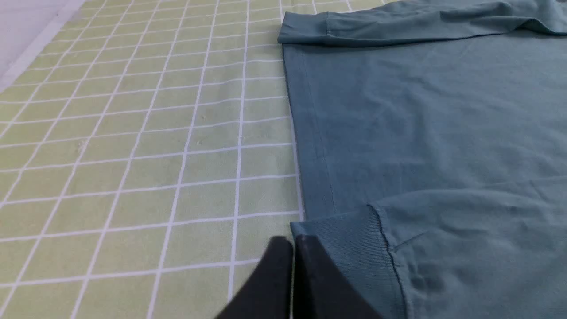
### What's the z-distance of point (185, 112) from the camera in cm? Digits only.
39.4

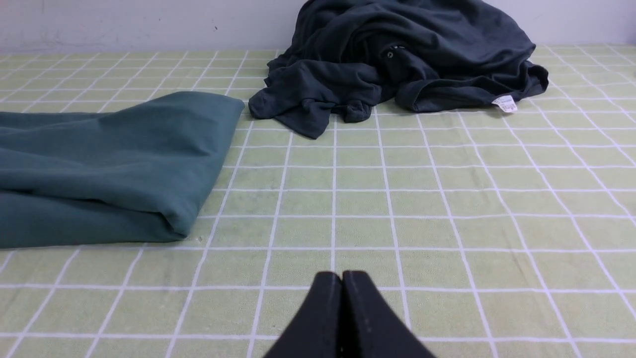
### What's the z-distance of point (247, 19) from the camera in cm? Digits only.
70.7

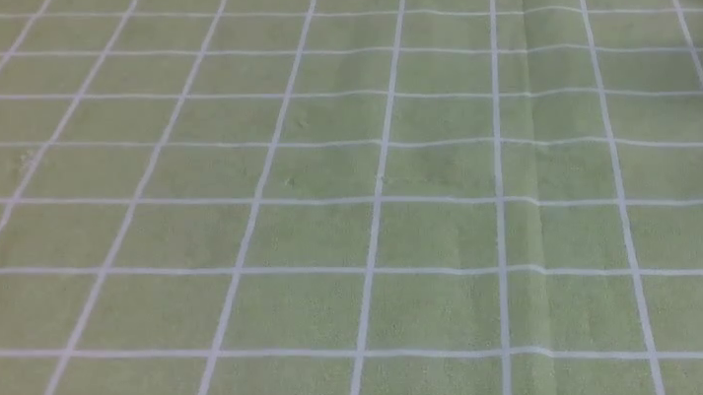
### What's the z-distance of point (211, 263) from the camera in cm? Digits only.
32.5

